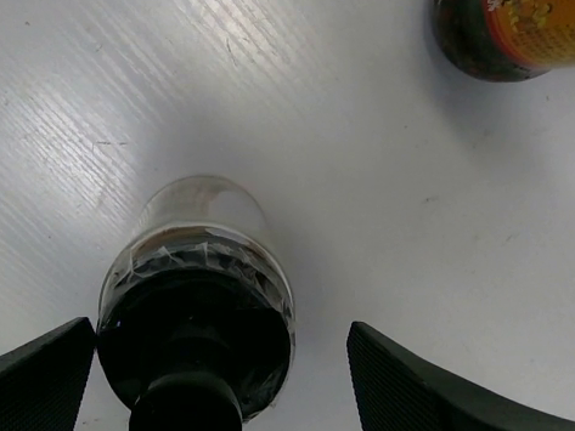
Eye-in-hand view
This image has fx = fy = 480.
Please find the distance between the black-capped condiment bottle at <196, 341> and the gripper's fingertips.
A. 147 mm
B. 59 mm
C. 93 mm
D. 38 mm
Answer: D. 38 mm
